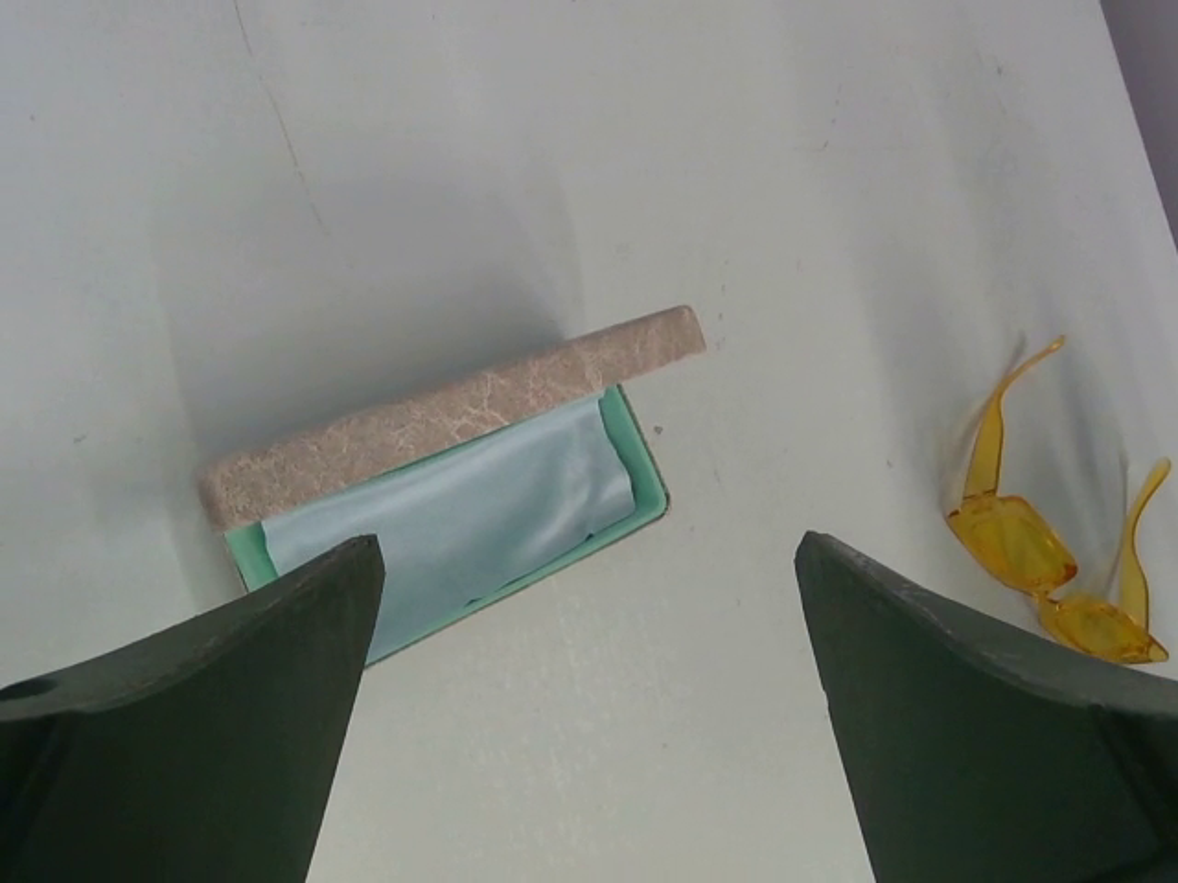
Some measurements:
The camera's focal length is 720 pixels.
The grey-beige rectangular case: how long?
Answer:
155mm
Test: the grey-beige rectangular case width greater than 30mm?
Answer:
No
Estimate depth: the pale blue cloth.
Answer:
276mm
